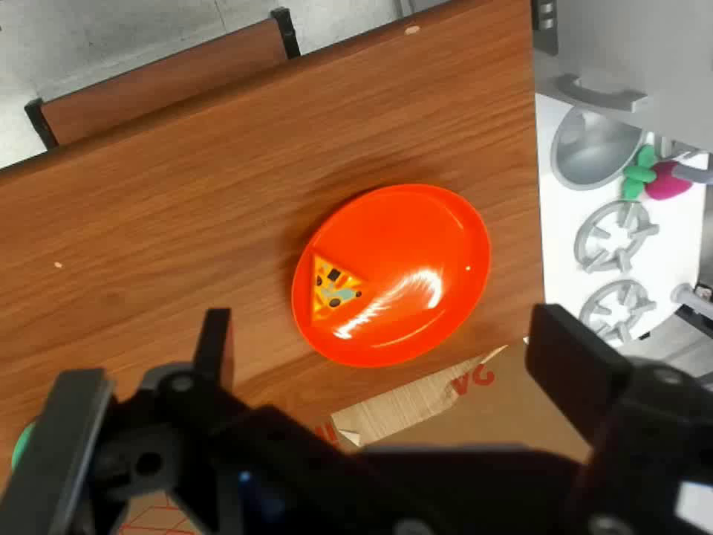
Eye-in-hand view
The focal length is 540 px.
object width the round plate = 7.5 inches
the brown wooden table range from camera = 16.9 inches
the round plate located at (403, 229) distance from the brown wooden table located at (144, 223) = 8.8 inches
